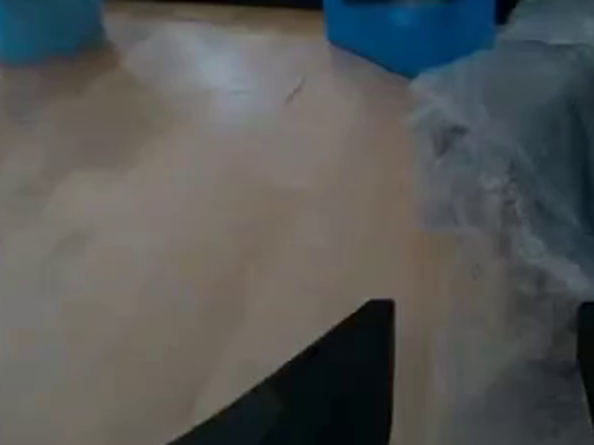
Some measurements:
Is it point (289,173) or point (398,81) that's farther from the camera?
point (398,81)
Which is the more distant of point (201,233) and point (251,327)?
point (201,233)
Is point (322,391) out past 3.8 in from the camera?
nope
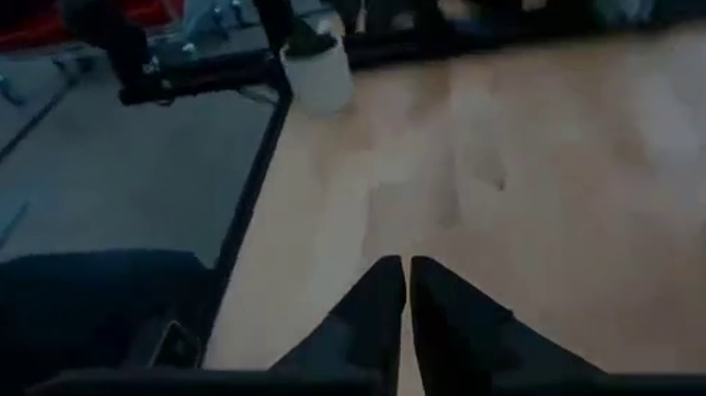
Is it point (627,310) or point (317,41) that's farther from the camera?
point (317,41)
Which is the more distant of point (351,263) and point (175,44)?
point (175,44)
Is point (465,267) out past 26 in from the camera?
nope
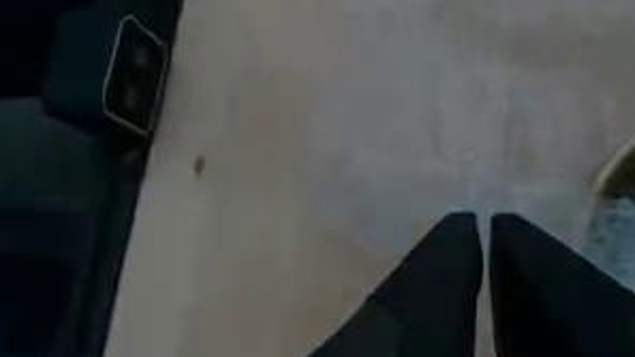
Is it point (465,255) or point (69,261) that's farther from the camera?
point (69,261)
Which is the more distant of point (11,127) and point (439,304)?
point (11,127)
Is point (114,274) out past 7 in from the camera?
yep
